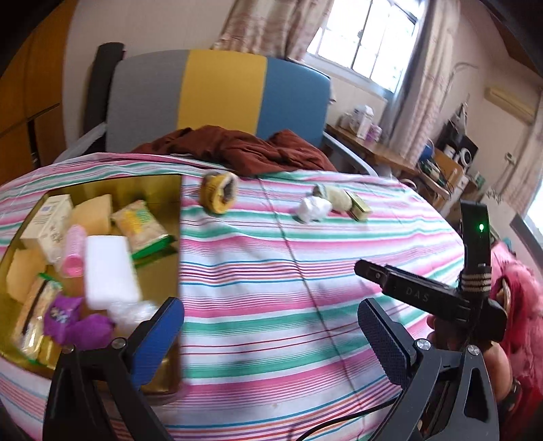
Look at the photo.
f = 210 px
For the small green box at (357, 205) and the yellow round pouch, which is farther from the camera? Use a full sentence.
Depth comparison of the small green box at (357, 205) and the yellow round pouch: the farther is the small green box.
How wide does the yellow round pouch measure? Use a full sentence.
The yellow round pouch is roughly 2.3 inches across.
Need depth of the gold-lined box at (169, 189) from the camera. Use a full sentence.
By my estimate, the gold-lined box at (169, 189) is 11.2 inches from the camera.
